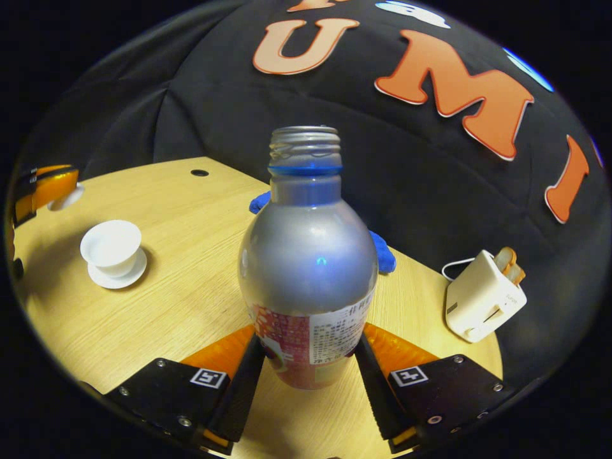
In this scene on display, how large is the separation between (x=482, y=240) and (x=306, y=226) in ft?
1.613

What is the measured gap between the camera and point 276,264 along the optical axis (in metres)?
0.068

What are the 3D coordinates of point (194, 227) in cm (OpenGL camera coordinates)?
(-18.8, 0.4, -31.1)

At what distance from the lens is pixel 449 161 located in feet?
1.024

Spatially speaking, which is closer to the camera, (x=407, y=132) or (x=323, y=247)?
(x=323, y=247)

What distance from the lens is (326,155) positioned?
7.0 centimetres

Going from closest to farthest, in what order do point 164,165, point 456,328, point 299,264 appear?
point 299,264 < point 456,328 < point 164,165

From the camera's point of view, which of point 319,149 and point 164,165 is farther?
point 164,165

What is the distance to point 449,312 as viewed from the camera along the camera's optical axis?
0.282 m

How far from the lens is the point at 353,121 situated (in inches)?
14.46

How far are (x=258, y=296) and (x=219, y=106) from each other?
0.654 meters

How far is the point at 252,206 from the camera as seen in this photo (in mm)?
402

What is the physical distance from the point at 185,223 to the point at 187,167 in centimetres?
32.1

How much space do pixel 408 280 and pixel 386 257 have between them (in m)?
0.086

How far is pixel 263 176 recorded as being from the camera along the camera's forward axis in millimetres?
557

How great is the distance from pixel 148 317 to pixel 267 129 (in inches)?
20.19

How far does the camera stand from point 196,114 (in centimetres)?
51.5

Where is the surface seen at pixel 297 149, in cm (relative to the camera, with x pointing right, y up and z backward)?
(-0.3, 3.2, -6.8)

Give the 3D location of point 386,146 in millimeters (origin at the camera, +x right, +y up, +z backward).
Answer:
(162, 193, -364)

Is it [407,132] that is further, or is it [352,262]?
[407,132]

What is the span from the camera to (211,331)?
173mm

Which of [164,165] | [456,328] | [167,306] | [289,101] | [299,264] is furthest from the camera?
[164,165]

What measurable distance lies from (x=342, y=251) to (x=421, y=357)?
8.0 cm
